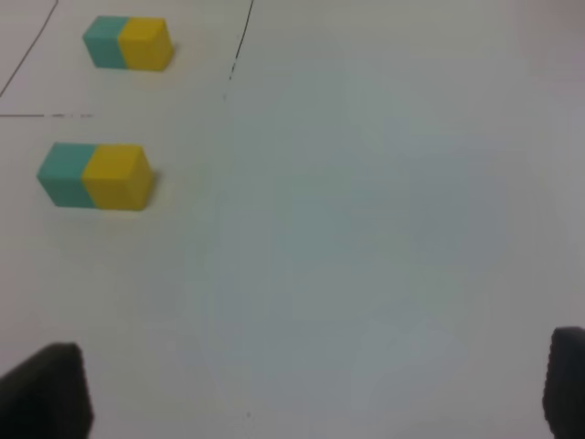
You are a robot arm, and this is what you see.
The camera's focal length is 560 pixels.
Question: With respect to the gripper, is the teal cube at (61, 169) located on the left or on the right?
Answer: left

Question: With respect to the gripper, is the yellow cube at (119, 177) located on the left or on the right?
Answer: left

